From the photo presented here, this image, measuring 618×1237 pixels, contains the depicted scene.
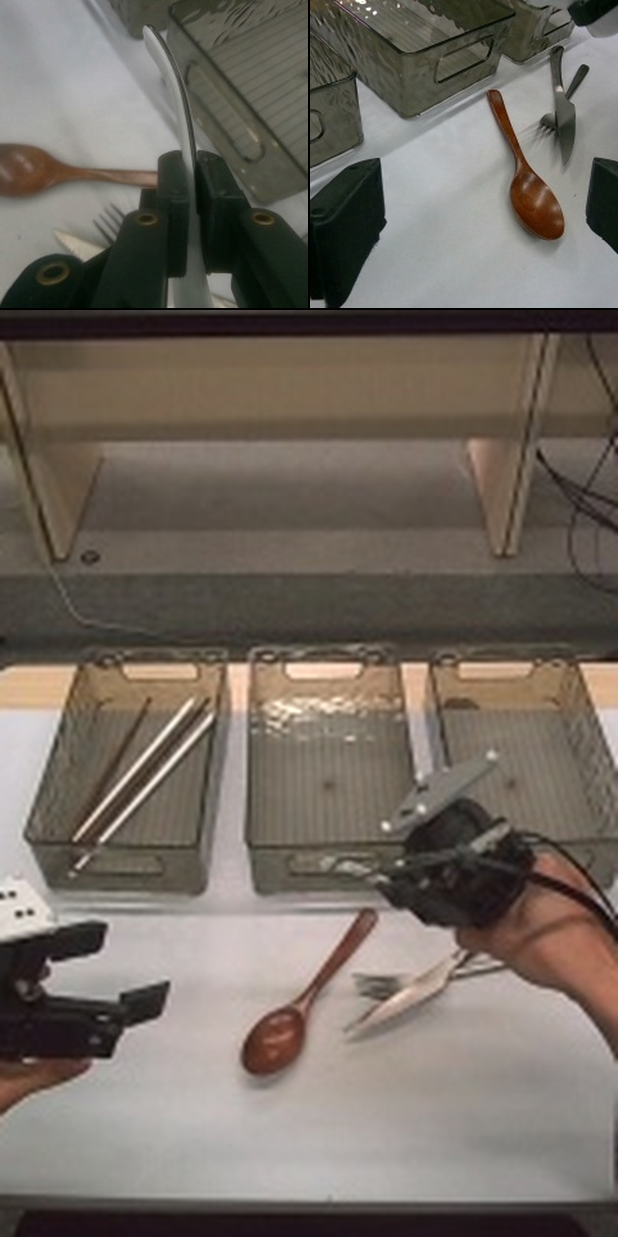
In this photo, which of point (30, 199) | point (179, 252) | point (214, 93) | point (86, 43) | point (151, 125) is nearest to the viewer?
point (179, 252)

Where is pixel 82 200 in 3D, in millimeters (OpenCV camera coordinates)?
(-54, 36, 216)

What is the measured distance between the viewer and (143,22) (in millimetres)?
257

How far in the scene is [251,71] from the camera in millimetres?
267

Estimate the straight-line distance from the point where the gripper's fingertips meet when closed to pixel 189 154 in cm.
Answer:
1.8

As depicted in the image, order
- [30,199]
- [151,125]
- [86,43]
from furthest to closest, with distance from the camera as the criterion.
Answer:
[86,43] > [151,125] > [30,199]

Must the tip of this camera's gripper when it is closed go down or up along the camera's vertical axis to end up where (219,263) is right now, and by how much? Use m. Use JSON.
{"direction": "down", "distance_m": 0.024}

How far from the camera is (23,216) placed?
0.21 meters

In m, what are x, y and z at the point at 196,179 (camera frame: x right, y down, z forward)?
(0.014, 0.008, 0.090)

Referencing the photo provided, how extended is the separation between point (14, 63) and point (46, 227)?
15.3 cm

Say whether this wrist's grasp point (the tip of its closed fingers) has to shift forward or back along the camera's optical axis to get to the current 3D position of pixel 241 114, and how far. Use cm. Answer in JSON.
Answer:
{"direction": "forward", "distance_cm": 6.4}

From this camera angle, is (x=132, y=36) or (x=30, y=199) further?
(x=132, y=36)

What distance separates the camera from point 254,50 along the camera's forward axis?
0.907 ft

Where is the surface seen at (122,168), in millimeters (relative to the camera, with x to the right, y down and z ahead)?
(-25, 12, 227)

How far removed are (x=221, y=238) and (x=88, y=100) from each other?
0.661ft

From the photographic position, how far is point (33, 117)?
0.784 ft

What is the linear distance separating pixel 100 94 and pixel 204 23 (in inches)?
4.21

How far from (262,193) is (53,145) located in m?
0.17

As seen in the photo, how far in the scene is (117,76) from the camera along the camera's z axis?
25.8 centimetres

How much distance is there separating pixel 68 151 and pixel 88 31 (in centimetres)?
12.7

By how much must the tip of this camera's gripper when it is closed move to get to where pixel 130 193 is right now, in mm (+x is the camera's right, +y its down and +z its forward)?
(-31, 24, 109)

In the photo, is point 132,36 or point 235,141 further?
point 132,36

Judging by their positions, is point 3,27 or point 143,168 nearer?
point 143,168

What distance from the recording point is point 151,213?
70 mm

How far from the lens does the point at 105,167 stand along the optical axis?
0.744 ft

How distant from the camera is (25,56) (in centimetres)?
26.0

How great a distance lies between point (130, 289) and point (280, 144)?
13.8 cm
